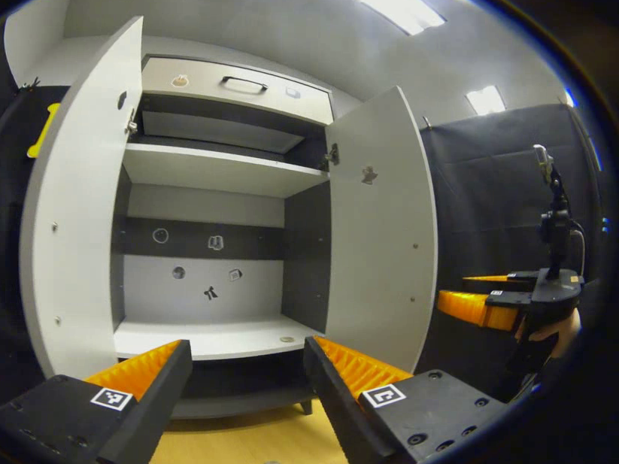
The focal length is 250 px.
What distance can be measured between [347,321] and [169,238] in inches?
20.56

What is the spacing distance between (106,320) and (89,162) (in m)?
0.288

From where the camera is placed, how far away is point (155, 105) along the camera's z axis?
403 millimetres

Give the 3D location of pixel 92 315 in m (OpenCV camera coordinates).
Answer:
(-0.279, 0.136, 0.205)

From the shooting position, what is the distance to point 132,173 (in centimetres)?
46.3

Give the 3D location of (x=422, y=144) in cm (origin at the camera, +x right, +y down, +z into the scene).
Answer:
(20.3, -16.1, 35.7)

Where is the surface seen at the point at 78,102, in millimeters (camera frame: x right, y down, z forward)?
(-212, -150, 118)

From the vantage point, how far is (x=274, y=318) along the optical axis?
27.42 inches

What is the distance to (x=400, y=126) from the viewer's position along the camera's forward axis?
38.8cm

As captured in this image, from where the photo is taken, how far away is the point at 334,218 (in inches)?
21.92

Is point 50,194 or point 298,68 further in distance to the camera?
point 298,68

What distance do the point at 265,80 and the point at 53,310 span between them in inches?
26.80

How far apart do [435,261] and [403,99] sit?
32.8cm

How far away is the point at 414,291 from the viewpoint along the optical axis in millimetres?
364

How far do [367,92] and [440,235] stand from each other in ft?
6.301

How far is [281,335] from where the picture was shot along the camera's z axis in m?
0.549

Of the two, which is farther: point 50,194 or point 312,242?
point 312,242

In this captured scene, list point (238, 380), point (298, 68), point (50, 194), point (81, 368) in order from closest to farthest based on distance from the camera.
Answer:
point (50, 194), point (81, 368), point (238, 380), point (298, 68)

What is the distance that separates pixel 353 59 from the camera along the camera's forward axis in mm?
1615

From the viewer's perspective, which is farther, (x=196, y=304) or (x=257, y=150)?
(x=257, y=150)

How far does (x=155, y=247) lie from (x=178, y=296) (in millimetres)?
175

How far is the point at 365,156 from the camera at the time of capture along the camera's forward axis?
0.474m

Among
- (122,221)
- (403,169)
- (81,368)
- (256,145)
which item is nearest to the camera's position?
(81,368)
